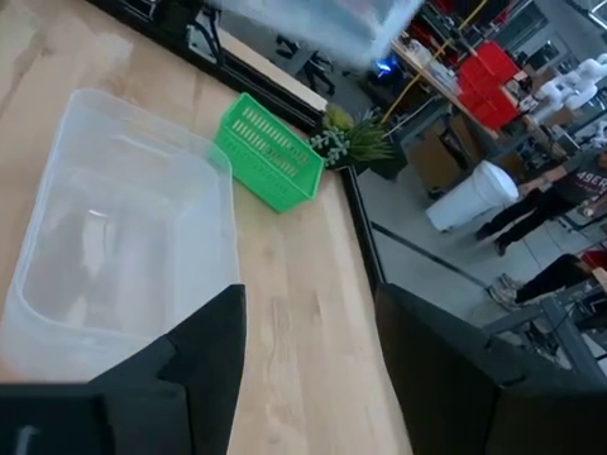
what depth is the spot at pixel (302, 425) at 37.7 cm
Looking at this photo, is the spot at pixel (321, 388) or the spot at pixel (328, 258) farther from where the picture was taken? The spot at pixel (328, 258)
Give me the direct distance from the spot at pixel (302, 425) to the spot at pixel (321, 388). 5.0 cm
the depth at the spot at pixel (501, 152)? 318.8 cm
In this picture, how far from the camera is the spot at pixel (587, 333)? 236.1 cm
